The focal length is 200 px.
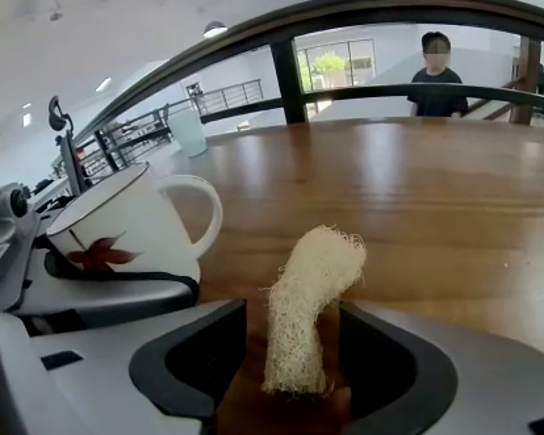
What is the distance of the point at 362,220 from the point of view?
6.03 inches

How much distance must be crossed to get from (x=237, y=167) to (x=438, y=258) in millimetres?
290

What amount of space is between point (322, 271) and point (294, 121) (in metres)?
0.505

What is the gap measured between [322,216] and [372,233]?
4.6cm

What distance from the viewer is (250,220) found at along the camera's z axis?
19.4 cm

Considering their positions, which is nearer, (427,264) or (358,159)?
(427,264)

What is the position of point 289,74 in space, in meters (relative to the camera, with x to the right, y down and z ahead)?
(0.038, -0.368, 0.436)

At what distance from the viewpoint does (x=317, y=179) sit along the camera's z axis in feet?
0.727

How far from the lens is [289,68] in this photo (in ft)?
1.402

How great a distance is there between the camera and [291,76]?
1.438 ft

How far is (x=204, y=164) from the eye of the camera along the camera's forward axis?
377mm

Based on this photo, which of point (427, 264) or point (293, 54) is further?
point (293, 54)

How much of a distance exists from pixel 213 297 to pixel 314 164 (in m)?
0.199

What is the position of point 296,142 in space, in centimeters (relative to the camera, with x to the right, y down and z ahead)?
(4.2, -13.5, 33.9)

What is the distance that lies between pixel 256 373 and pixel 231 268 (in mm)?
75

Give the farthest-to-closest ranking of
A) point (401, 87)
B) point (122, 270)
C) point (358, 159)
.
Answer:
point (401, 87) → point (358, 159) → point (122, 270)

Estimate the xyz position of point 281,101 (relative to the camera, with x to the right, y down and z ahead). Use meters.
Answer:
(0.022, -0.319, 0.496)

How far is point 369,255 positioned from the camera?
125 millimetres

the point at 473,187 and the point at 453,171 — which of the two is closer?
the point at 473,187

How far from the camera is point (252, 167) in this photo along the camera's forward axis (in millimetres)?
298

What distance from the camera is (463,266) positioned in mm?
93

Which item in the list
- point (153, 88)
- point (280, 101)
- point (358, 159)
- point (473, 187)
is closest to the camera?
point (473, 187)
